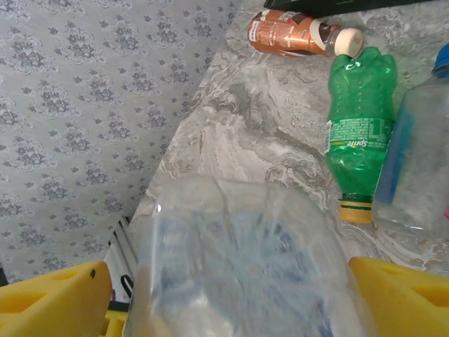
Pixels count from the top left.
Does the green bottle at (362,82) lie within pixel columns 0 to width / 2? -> no
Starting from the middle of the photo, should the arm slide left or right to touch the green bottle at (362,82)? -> right
